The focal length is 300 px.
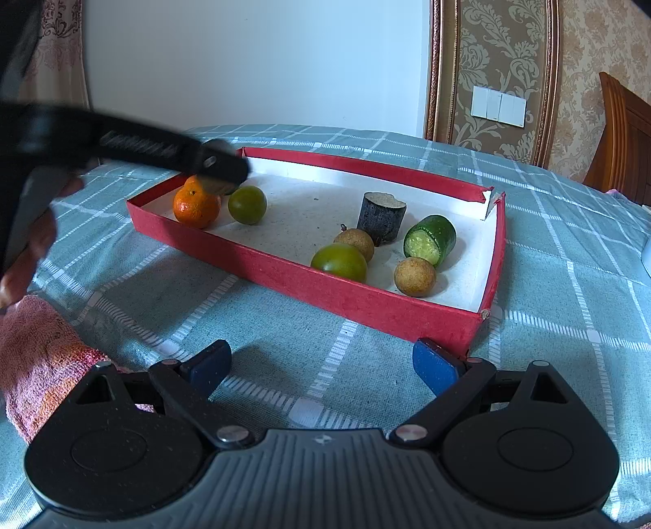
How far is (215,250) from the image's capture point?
0.20 meters

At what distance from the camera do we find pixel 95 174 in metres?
0.47

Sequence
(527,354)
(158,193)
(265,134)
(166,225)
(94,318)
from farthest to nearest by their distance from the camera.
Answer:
(265,134)
(158,193)
(166,225)
(94,318)
(527,354)

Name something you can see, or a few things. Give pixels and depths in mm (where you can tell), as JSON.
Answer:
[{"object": "checked green tablecloth", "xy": [285, 338], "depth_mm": 166}, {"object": "red box", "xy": [285, 267], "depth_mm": 168}, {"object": "orange", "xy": [196, 208], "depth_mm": 239}, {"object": "cucumber chunk", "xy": [430, 239], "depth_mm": 197}, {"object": "green fruit", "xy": [247, 204], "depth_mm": 247}, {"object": "pink towel", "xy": [41, 358]}]

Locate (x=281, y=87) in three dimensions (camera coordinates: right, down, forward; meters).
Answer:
(-0.123, -0.549, 0.785)

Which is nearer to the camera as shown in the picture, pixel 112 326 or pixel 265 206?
pixel 112 326

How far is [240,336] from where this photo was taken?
0.17m

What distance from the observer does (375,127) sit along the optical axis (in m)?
0.82

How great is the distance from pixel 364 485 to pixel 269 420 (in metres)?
0.09

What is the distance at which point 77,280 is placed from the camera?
0.20m

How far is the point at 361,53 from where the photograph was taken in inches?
27.35

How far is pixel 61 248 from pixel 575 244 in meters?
0.57

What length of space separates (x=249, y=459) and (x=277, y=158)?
0.36 m

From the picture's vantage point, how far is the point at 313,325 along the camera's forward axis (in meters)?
0.17

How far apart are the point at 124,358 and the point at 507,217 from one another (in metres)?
0.37

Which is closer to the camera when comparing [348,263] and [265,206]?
[348,263]

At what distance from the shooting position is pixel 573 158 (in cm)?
71.0

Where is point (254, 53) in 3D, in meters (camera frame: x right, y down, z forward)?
(-0.205, -0.653, 0.724)
